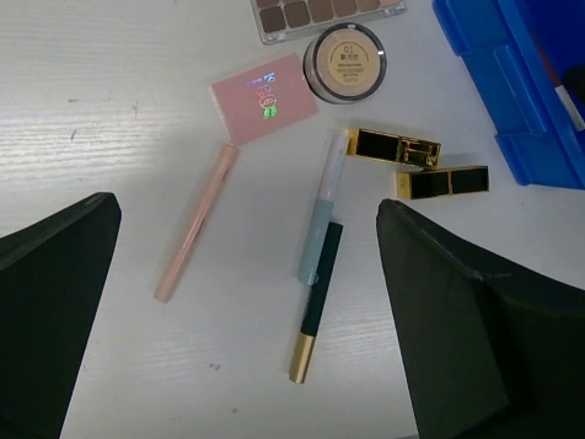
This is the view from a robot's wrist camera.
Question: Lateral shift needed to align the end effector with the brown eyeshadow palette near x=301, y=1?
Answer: I'd say 34 mm right.

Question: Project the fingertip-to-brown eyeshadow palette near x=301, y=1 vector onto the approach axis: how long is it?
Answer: That'd be 262 mm.

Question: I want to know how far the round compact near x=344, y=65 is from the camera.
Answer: I'd estimate 378 mm.

